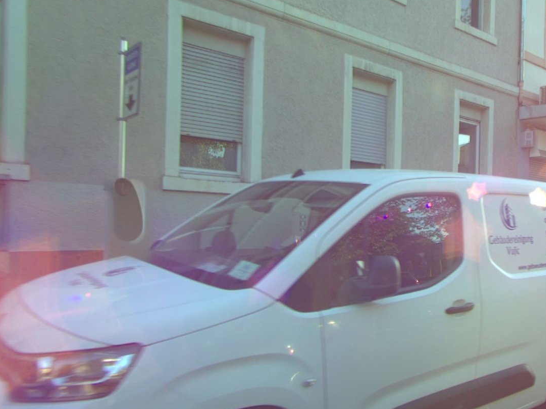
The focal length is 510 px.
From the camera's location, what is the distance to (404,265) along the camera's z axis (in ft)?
9.99

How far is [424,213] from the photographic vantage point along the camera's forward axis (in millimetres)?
3040

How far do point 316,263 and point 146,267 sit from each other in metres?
1.79

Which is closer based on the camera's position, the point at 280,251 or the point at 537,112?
the point at 280,251

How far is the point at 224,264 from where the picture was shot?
2.51 meters

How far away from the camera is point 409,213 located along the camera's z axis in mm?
3049

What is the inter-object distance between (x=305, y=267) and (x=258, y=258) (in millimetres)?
1815

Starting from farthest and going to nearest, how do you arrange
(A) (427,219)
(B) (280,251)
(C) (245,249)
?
(A) (427,219), (C) (245,249), (B) (280,251)

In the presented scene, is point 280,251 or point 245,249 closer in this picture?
point 280,251

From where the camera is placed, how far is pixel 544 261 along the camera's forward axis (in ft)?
10.6

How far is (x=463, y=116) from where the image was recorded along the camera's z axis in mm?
10241

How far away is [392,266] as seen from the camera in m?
3.18

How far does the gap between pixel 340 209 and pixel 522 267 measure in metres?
1.51

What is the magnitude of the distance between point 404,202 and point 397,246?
17.5 inches

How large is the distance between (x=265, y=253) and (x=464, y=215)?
1232 millimetres

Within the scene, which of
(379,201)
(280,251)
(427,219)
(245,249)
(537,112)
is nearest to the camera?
(280,251)

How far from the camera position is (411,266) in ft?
10.2

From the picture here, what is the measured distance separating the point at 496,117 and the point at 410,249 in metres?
8.65

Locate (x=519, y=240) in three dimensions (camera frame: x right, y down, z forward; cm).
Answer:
(160, 22, 312)

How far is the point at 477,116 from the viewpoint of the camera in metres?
10.5

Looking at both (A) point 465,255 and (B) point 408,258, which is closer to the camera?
(A) point 465,255

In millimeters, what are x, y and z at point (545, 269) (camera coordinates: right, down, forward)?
(1832, 424, 3212)

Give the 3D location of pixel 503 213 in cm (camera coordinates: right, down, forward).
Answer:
(148, 5, 309)
